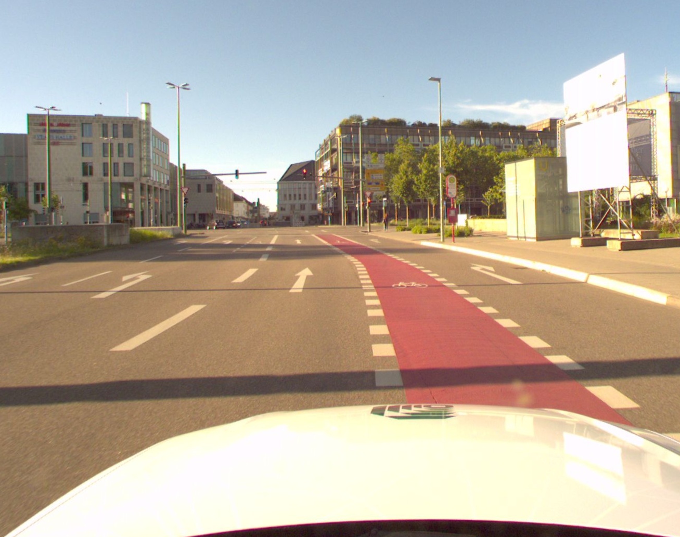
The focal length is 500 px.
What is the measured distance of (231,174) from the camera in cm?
4707

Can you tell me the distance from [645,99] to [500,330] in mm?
56779

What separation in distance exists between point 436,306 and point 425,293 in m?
1.38

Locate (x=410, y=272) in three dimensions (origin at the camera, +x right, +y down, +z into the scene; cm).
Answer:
(197, 8, 1347)

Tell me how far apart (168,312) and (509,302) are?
223 inches

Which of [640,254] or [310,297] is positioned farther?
[640,254]

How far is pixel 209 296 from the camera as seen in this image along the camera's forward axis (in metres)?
10.2

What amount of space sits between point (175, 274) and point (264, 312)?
6.62 meters

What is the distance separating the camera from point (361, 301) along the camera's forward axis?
29.8 feet

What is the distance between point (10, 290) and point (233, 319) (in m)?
6.23

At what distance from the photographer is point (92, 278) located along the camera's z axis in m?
13.5

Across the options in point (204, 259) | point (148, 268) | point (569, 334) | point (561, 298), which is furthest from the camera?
point (204, 259)

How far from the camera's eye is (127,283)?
12243 mm

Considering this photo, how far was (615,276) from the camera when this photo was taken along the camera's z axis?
9944 millimetres

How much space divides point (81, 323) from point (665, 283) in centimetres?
989

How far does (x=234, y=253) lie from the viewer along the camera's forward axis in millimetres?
21954

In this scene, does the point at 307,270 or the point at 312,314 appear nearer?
the point at 312,314

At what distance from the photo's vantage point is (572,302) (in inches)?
332

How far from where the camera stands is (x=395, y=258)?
58.7 ft

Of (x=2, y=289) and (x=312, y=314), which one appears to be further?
(x=2, y=289)

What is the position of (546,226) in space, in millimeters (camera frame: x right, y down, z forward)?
(10377, -2041, 24038)

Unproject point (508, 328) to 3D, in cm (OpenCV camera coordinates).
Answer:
(230, 79, 667)

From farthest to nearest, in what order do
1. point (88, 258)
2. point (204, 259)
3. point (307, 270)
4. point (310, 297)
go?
point (88, 258)
point (204, 259)
point (307, 270)
point (310, 297)
